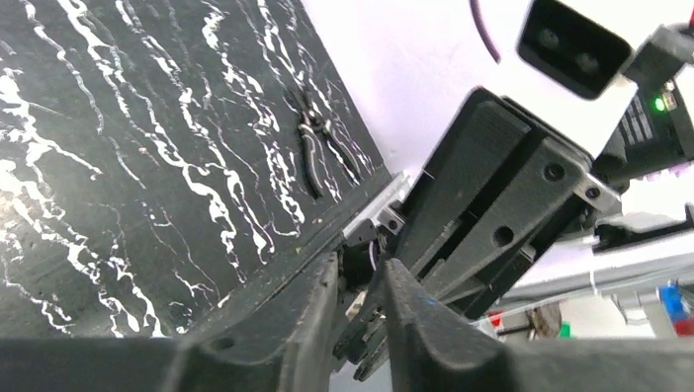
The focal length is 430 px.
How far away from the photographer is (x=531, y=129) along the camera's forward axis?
0.177 meters

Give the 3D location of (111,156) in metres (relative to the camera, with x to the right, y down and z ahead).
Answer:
(-0.208, -0.035, 0.387)

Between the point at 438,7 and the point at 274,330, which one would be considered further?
the point at 438,7

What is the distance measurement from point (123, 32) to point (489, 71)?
1.634 ft

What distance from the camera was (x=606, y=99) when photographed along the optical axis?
172 mm

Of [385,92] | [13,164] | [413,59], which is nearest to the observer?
[13,164]

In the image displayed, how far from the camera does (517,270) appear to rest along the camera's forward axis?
20.0cm

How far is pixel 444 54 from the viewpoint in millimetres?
683

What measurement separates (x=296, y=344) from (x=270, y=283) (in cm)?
41.9

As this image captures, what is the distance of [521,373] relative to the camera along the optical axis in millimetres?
31

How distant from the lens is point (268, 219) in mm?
507

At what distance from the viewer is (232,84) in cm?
53.6

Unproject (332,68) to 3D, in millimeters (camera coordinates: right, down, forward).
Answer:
(-23, -215, 737)

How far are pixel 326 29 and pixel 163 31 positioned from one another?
1.087 ft

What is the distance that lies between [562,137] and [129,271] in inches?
13.55

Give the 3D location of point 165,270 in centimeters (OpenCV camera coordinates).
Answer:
(-16.4, 6.7, 39.0)

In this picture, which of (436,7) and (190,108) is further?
(436,7)

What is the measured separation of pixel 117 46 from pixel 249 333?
43.7 cm

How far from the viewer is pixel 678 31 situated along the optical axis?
0.147 metres

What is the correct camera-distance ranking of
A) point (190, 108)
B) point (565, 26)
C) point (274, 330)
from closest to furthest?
1. point (274, 330)
2. point (565, 26)
3. point (190, 108)

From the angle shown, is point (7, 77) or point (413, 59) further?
point (413, 59)

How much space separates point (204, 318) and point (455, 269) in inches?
12.01

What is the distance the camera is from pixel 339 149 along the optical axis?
66.2cm
